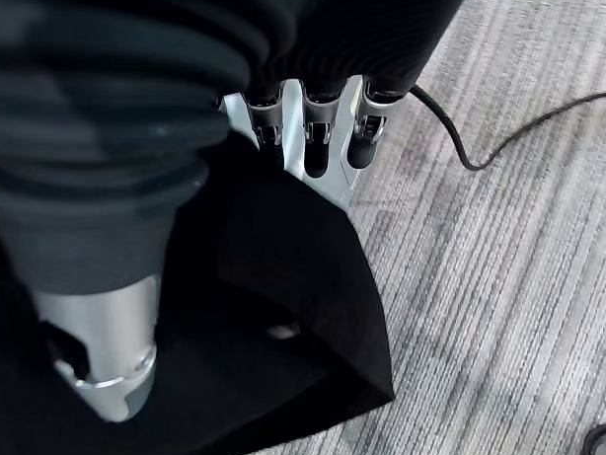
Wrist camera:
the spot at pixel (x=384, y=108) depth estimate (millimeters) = 136
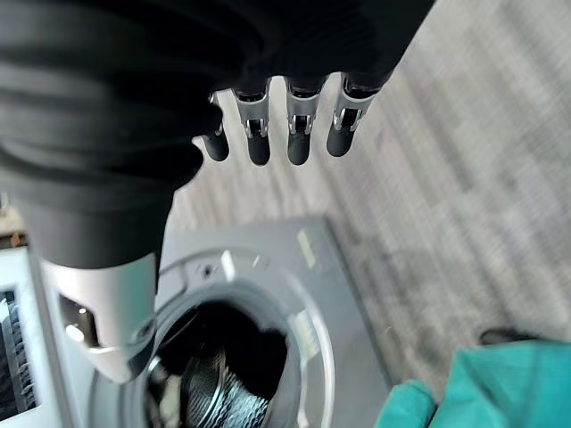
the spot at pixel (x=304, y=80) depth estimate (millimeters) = 114
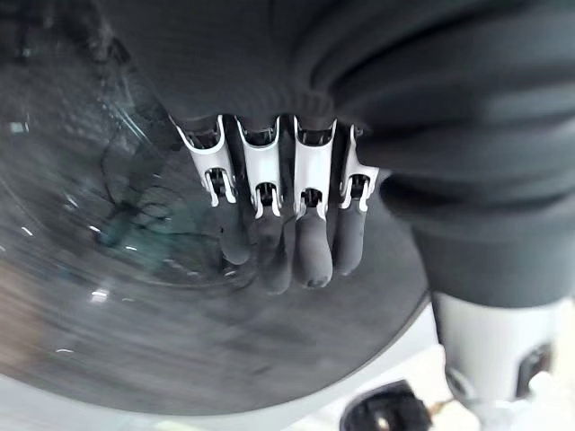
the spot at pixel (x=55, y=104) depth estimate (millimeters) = 157
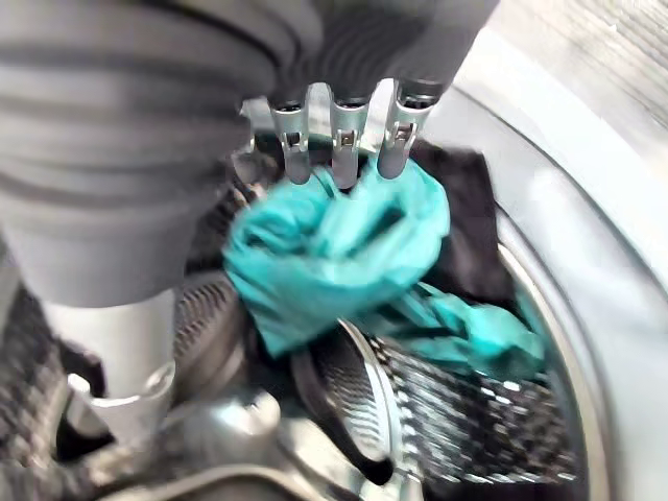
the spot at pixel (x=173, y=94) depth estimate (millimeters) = 51
